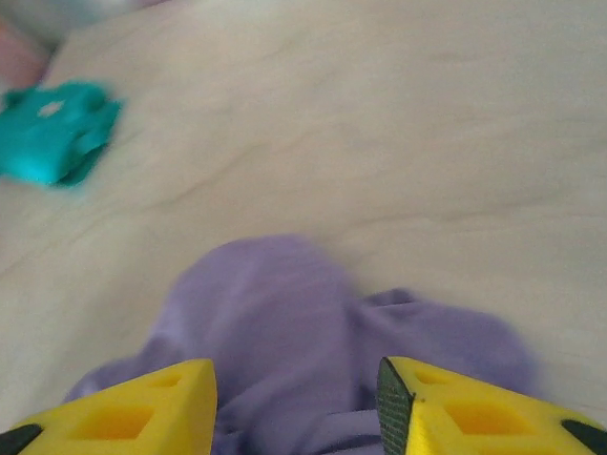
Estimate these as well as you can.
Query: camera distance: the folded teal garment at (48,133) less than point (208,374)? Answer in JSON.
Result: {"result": false}
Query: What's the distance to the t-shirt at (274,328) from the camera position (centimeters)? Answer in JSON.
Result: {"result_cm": 28.7}
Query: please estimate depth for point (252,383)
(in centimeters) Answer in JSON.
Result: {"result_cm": 29.1}
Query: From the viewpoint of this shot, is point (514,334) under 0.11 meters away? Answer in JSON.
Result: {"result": false}
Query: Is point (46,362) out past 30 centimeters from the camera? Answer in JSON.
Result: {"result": true}
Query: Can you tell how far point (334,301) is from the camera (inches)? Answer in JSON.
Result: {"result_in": 10.9}
